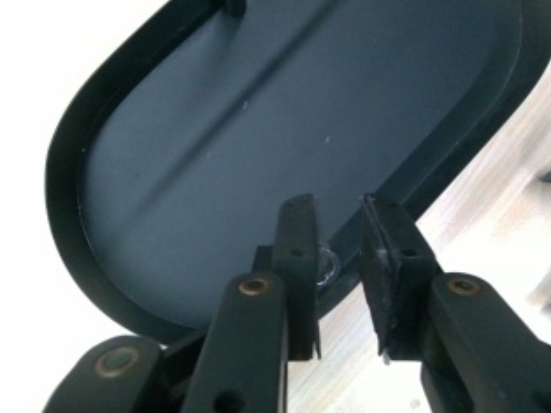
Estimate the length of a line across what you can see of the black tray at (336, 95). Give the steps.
Actual size: about 21.6 cm
Opposite edges: (48, 166), (462, 166)
Apparent size = 462 - 48 = 414 px
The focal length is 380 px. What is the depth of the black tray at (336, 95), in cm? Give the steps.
Depth = focal length * actual size / apparent size = 380 * 21.6 / 414 = 19.8 cm
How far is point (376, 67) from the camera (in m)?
0.218
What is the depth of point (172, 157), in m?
0.200
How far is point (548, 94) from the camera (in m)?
0.237
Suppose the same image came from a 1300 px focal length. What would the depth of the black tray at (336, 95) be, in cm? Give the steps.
Depth = focal length * actual size / apparent size = 1300 * 21.6 / 414 = 67.8 cm
